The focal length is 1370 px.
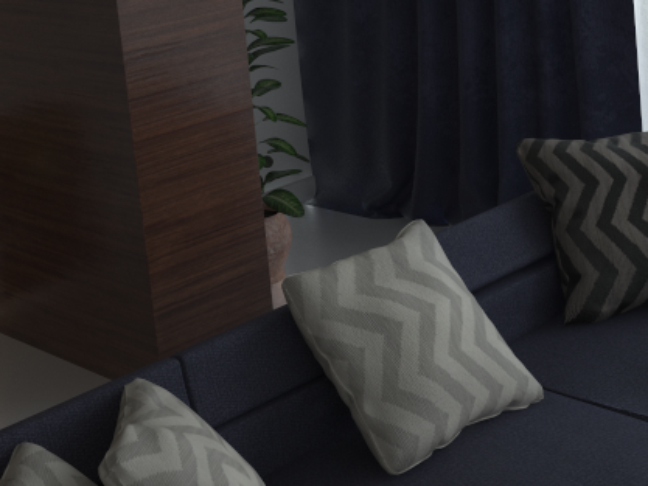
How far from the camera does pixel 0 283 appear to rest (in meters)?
4.63

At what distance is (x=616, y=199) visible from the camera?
141 inches

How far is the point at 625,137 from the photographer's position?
369 cm

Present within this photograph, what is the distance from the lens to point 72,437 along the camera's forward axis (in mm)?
2675

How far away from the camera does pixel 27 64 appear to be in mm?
4137

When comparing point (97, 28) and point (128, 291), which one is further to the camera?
point (128, 291)

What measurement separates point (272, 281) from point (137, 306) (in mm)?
949

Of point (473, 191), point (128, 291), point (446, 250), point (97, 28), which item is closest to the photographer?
point (446, 250)

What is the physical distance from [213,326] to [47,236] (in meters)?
0.61

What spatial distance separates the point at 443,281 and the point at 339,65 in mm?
2578

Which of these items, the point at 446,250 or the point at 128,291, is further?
the point at 128,291

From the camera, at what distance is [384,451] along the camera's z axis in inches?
114

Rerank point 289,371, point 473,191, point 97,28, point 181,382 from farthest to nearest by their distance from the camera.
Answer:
point 473,191, point 97,28, point 289,371, point 181,382

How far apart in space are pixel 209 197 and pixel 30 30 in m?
0.74

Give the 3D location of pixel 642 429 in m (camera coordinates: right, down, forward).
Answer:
(0.68, 0.39, 3.05)

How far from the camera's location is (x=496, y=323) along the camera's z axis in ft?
11.5

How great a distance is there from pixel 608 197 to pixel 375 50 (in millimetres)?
1972

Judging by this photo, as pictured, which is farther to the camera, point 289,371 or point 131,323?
point 131,323

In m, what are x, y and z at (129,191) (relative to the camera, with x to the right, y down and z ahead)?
(-0.56, -0.15, 3.93)

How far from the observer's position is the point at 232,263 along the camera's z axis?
4197mm

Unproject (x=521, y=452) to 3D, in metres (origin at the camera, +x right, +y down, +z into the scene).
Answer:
(0.41, 0.43, 2.96)

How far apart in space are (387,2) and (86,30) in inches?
65.0

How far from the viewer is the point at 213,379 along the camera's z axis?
291cm
